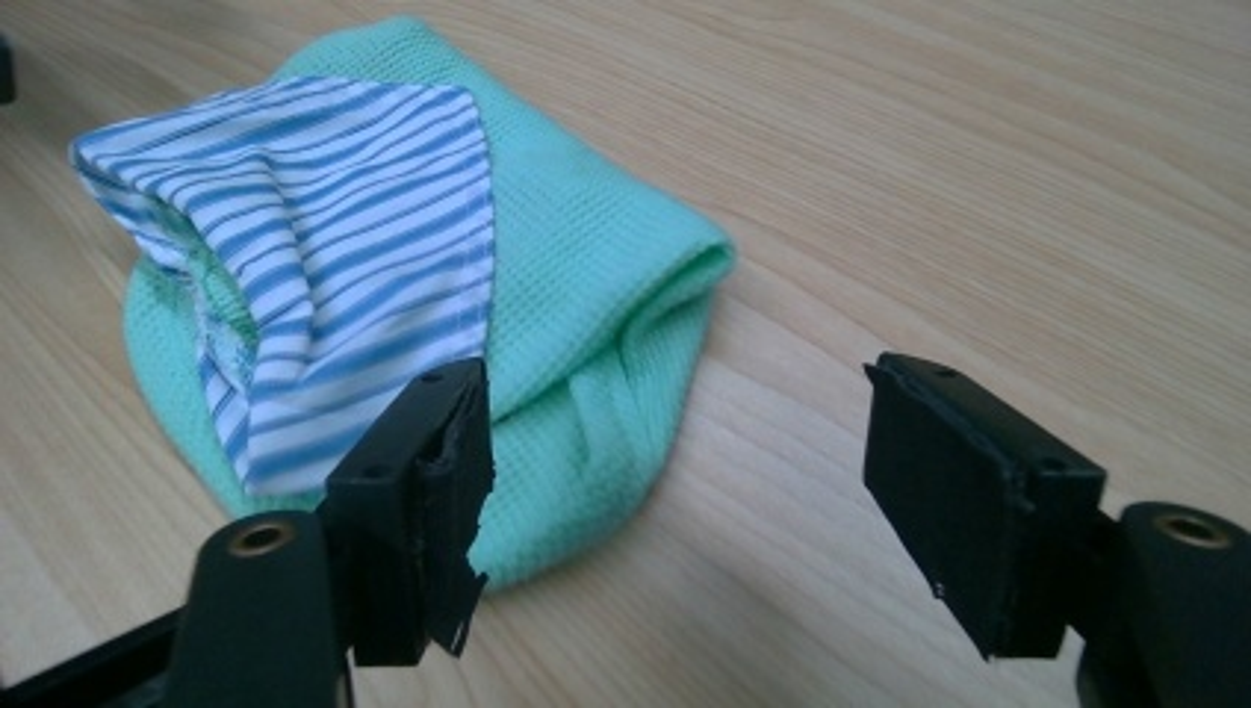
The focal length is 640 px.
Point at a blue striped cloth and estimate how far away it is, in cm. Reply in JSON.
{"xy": [311, 175], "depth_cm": 17.6}
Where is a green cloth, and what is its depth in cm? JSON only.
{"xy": [615, 261], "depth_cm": 15.2}
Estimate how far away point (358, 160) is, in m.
0.179
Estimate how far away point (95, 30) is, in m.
0.252
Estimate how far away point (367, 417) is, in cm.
14.1
